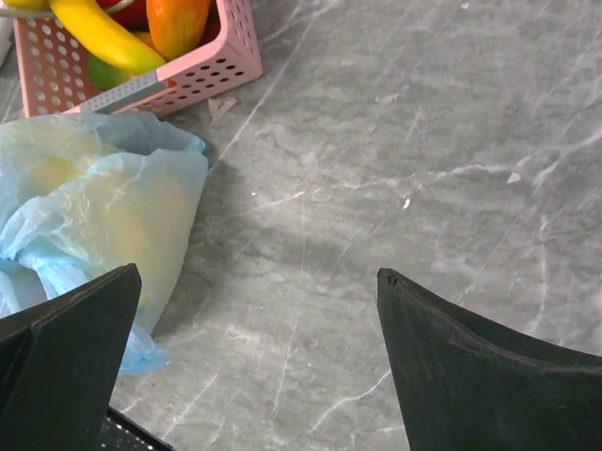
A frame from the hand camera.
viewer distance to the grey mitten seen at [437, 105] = not in this picture
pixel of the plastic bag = [81, 207]
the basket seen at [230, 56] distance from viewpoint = 0.307 m
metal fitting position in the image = can't see any metal fitting
